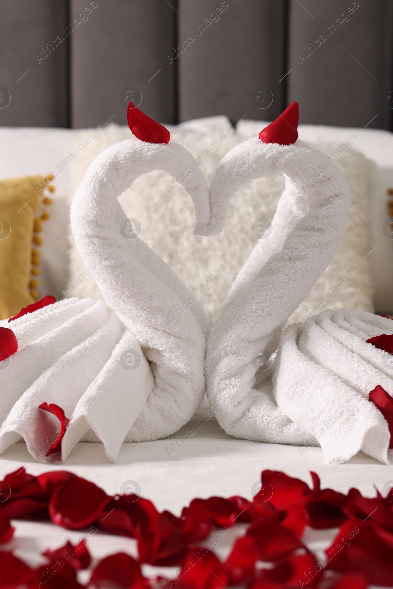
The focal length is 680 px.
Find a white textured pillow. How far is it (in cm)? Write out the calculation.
Pixel: (236, 235)
Edge pixels: (71, 195), (368, 252)
Size in pixels = √((368 − 71)² + (252 − 195)²) = 302 px
True size ≈ 45.1 cm
Distance from the camera = focal length × true size / size in pixels = 680 × 45.1 / 302 = 101.5 cm
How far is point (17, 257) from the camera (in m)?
1.017
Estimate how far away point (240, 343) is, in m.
0.729
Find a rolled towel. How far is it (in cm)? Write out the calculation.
Pixel: (270, 281)
Edge pixels: (241, 436), (296, 142)
Size in pixels = √((296 − 241)² + (436 − 142)²) = 299 px
True size ≈ 32.6 cm
Distance from the camera = focal length × true size / size in pixels = 680 × 32.6 / 299 = 74.1 cm
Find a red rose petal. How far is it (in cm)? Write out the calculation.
Pixel: (77, 503)
Edge pixels: (49, 514), (105, 492)
Size in pixels = √((105 − 49)² + (514 − 492)²) = 60 px
True size ≈ 4.7 cm
Distance from the camera = focal length × true size / size in pixels = 680 × 4.7 / 60 = 53.3 cm
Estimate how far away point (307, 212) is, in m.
0.755
